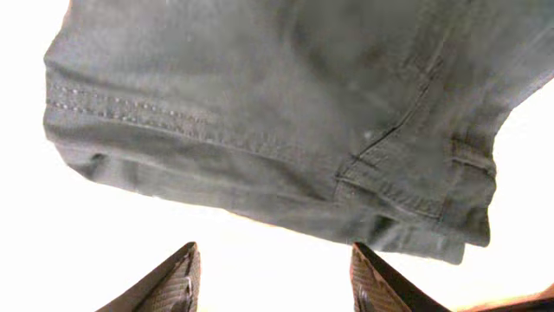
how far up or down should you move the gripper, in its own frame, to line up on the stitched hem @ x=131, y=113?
Go 2.7 cm up.

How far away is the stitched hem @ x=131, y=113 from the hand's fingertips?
11.1 cm from the fingertips.

